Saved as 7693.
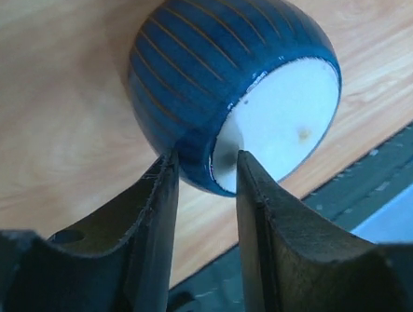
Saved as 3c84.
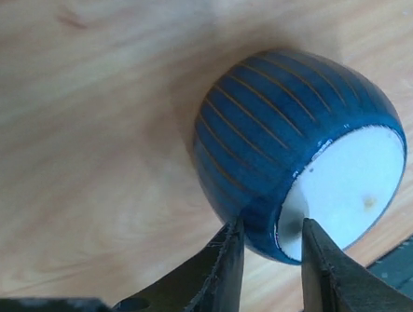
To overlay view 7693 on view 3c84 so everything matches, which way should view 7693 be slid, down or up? down
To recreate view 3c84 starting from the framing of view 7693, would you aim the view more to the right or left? left
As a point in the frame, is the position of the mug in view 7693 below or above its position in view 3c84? above
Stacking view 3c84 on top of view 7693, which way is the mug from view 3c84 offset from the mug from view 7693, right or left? right
